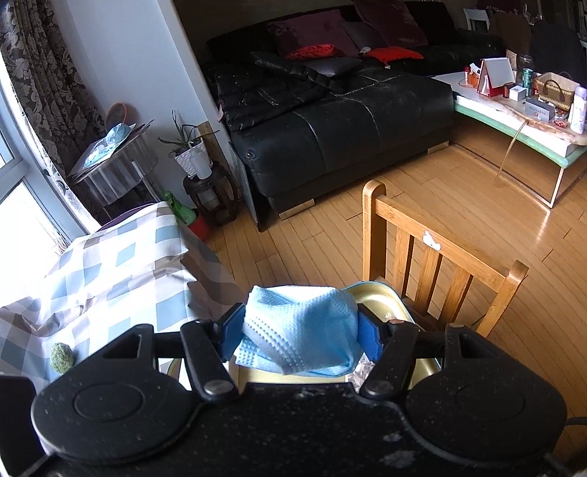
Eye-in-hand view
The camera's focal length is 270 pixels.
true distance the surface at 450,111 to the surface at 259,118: 0.834 m.
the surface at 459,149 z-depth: 1.128 m.
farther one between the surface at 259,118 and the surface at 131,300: The surface at 259,118.
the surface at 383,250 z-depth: 0.408 m.
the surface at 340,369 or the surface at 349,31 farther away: The surface at 349,31.
